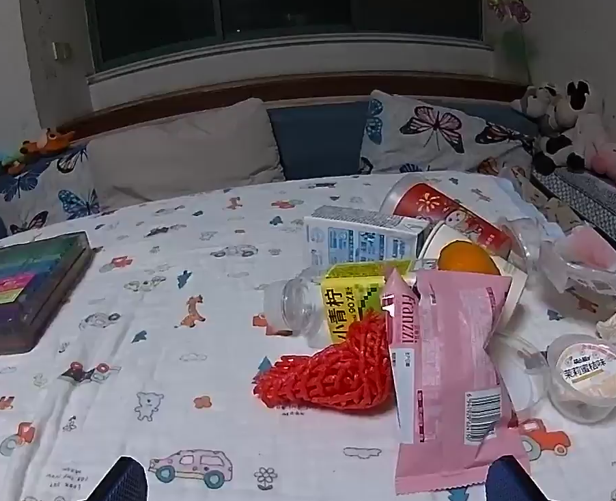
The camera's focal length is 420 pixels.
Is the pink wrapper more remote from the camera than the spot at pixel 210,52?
no

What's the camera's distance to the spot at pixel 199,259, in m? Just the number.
0.48

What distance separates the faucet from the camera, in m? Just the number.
no faucet visible

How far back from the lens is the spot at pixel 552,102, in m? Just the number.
1.30

